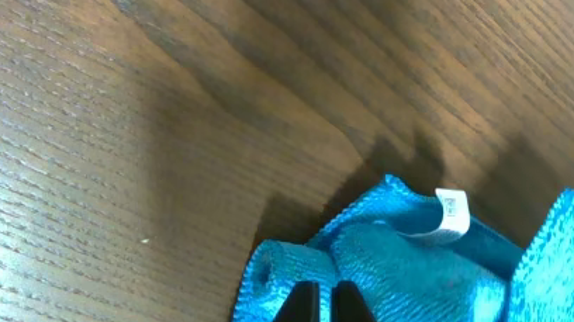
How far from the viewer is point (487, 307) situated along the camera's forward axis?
0.508 feet

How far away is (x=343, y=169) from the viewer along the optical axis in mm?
189

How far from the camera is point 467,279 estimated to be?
0.521 feet

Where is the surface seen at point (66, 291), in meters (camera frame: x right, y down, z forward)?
(-0.071, 0.042, 0.155)

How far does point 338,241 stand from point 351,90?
6.1cm

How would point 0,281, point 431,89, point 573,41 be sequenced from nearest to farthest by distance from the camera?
1. point 0,281
2. point 431,89
3. point 573,41

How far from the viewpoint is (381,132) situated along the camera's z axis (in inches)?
7.62

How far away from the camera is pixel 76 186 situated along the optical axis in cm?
15.3

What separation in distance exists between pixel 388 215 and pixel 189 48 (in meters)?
0.098

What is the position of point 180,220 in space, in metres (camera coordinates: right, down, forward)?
(-0.037, 0.021, 0.166)

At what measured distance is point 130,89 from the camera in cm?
15.5

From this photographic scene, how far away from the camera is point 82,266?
0.156 m

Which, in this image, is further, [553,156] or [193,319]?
[553,156]

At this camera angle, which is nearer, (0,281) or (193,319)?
(0,281)

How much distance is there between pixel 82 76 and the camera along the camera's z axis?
149 millimetres

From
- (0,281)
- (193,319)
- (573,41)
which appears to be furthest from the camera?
(573,41)

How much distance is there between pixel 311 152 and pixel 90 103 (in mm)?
81

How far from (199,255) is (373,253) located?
0.207ft

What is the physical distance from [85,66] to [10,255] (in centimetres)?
6.3

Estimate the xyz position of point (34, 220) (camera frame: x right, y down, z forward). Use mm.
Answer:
(-79, 18, 149)

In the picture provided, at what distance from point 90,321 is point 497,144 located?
190mm

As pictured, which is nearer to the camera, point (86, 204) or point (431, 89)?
point (86, 204)

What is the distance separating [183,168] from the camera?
0.164 meters
